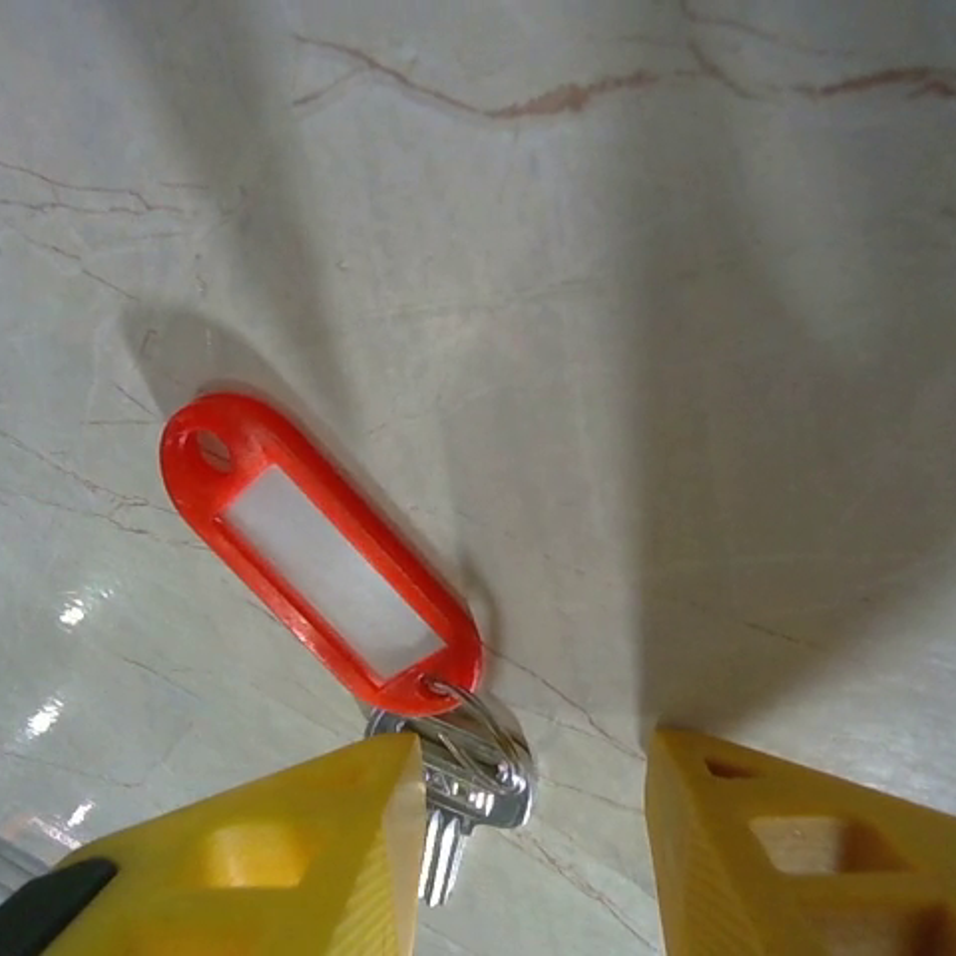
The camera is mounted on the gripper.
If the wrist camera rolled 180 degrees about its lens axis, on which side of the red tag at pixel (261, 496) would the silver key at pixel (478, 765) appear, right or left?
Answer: left
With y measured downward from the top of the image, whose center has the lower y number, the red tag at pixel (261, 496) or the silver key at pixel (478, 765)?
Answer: the red tag
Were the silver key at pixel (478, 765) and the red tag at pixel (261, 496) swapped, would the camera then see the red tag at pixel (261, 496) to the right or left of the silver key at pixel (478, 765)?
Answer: right
